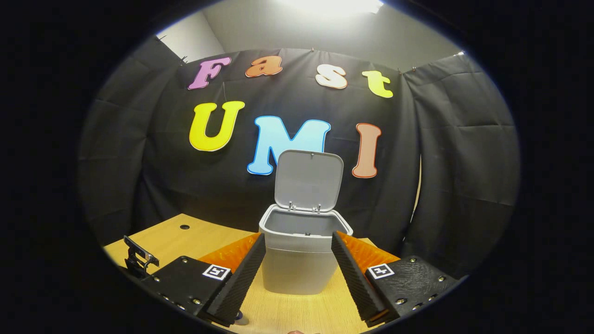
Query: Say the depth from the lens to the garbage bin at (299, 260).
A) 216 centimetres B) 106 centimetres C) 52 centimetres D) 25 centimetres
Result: D)
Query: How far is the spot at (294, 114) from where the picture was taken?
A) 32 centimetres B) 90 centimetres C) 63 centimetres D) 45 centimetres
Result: C)
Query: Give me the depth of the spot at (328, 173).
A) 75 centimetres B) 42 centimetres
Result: B)
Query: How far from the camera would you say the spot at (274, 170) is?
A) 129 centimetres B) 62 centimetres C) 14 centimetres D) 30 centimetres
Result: B)
